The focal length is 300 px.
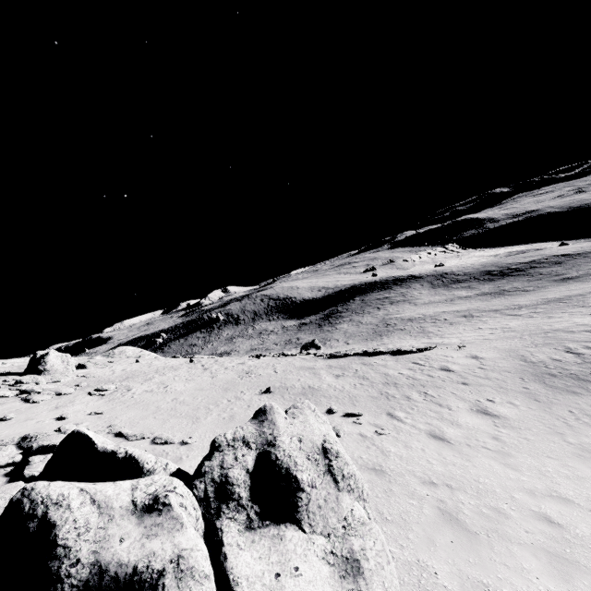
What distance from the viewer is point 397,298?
70.0m

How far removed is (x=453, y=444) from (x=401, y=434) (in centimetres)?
172

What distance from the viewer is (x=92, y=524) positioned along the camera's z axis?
4.04 metres

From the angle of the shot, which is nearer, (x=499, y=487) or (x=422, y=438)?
(x=499, y=487)

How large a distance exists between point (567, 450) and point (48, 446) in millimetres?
16374

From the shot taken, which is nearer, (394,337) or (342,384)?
(342,384)

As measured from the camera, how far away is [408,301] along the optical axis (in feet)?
213

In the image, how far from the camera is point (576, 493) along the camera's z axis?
732cm

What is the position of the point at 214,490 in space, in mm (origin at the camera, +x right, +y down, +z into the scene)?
(-1447, 3498, 5293)

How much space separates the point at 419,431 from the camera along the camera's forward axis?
11.1m

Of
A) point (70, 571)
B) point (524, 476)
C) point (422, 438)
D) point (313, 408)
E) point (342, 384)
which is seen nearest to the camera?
point (70, 571)

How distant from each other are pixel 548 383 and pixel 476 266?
74.3 m

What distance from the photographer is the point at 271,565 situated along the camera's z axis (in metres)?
4.56

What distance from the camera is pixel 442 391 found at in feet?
48.2

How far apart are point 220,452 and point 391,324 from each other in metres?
45.1

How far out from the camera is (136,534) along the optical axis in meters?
4.17

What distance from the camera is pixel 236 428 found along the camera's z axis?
6379 millimetres

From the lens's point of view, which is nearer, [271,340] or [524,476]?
[524,476]

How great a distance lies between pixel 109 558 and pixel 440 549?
18.9ft

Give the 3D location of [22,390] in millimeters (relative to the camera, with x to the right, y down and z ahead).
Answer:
(-16175, 5610, 17516)

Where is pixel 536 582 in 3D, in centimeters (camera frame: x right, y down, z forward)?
(411, 487, 502)

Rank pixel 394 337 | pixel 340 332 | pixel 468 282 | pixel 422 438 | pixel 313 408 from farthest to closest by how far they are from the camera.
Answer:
pixel 468 282 → pixel 340 332 → pixel 394 337 → pixel 422 438 → pixel 313 408

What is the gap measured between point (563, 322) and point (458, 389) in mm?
18544
